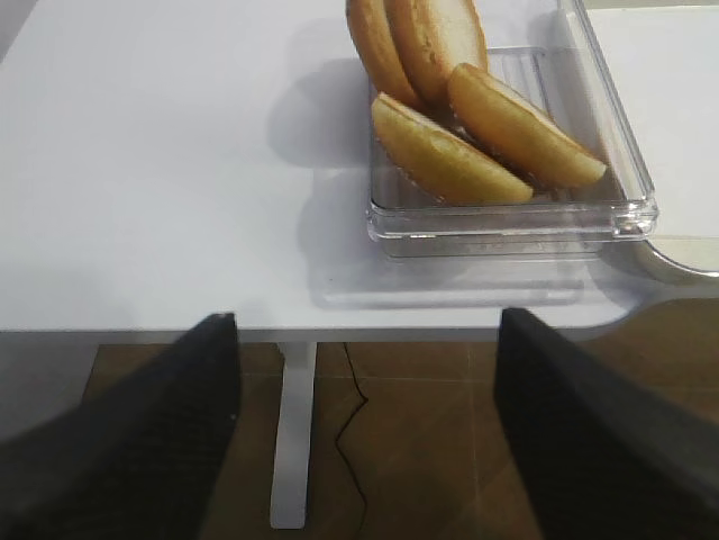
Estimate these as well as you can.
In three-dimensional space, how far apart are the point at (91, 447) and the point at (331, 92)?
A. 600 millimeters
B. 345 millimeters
B

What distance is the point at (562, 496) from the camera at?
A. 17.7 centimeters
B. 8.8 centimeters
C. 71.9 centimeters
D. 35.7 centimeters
B

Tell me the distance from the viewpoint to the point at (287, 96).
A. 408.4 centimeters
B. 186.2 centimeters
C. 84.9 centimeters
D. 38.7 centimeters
D

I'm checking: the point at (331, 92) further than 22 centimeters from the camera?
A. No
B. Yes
B

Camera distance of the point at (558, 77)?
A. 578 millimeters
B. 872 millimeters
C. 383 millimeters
C

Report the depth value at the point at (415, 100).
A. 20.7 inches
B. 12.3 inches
B

